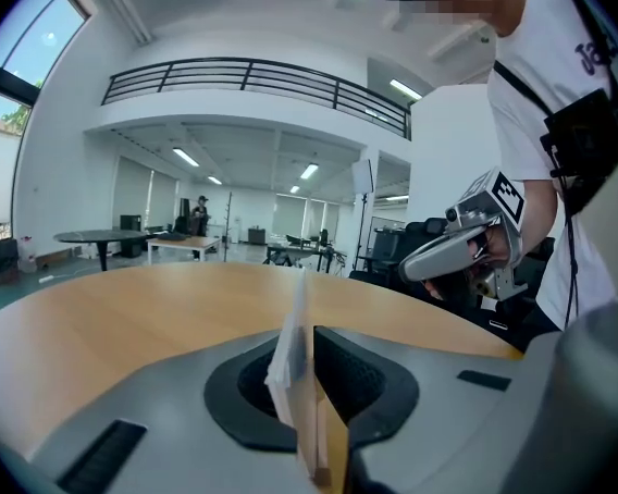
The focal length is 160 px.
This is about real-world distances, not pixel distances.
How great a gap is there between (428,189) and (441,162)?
46.3 centimetres

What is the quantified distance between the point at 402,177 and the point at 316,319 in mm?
4604

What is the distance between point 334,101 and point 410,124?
1.63 m

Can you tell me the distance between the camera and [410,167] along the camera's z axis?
8.313 feet

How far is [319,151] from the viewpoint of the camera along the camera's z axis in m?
3.21

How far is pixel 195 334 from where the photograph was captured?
19.7 centimetres

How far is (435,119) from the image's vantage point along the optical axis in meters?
1.90

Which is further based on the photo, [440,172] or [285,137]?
[285,137]

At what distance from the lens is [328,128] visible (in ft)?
6.88

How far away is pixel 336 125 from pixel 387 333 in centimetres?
270.2

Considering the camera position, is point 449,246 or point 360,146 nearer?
point 449,246

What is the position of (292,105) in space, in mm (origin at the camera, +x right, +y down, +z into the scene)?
(-234, -2010, 1914)

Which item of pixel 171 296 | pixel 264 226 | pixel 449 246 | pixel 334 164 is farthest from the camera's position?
pixel 264 226

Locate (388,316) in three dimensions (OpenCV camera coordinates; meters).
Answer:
(0.181, 0.156, 0.337)

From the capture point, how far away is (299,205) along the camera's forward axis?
5.25m

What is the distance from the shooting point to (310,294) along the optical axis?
0.41 meters

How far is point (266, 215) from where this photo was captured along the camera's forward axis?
17.561ft

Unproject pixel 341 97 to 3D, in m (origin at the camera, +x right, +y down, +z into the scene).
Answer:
(0.542, -2.528, 2.211)

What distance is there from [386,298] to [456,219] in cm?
30.9

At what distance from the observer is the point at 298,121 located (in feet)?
6.52

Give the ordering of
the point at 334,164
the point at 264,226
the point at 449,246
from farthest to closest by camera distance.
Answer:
1. the point at 264,226
2. the point at 334,164
3. the point at 449,246

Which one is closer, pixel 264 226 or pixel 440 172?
pixel 440 172

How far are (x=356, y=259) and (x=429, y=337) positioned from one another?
5.787ft
